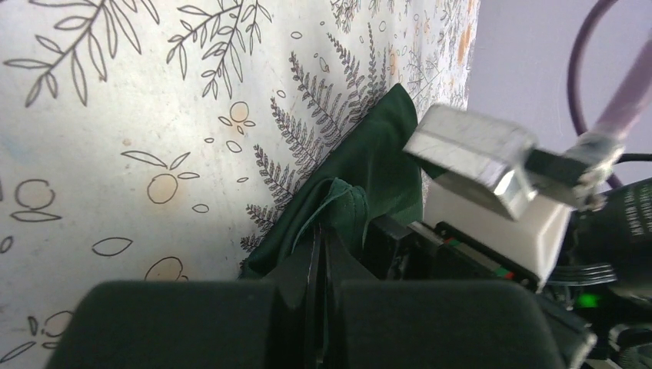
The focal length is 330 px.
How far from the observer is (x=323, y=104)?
0.482ft

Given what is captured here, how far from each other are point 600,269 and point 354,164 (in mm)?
131

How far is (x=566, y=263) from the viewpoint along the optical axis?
0.566 feet

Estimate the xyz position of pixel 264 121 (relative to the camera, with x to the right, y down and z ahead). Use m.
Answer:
(-0.022, -0.023, 0.115)

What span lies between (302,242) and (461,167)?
0.199 ft

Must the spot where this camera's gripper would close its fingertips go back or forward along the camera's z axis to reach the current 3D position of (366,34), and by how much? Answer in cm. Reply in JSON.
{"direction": "forward", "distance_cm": 2.2}

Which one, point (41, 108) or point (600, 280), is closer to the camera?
point (41, 108)

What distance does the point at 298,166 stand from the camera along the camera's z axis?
13.9 cm

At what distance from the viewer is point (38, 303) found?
0.065 metres

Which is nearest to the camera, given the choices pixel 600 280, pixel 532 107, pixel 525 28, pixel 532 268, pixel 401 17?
pixel 532 268

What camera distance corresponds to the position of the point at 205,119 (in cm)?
9.3

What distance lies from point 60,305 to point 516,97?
639 millimetres

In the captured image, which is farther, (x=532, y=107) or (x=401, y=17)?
(x=532, y=107)

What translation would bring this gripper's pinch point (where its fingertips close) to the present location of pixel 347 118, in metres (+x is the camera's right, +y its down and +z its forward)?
(0.013, -0.055, 0.022)

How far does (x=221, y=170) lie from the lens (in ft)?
0.333

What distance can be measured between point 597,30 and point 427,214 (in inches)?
20.44

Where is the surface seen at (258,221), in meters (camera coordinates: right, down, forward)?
(-0.025, 0.012, 0.122)

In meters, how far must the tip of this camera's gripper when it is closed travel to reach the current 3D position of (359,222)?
0.029

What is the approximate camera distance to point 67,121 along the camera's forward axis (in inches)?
2.53

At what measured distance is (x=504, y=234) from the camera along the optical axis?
0.130m

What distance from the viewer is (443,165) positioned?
0.113 metres

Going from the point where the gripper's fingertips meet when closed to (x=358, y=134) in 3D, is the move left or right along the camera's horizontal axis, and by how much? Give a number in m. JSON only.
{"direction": "right", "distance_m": 0.019}

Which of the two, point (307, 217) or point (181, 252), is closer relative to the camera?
point (181, 252)

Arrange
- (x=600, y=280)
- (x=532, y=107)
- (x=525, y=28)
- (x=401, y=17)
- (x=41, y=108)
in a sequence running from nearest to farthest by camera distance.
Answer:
(x=41, y=108) < (x=600, y=280) < (x=401, y=17) < (x=525, y=28) < (x=532, y=107)

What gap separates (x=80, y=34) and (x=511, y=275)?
15.4 cm

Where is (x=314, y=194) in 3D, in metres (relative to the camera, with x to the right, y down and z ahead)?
(-0.006, 0.003, 0.144)

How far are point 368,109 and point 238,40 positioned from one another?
10.6cm
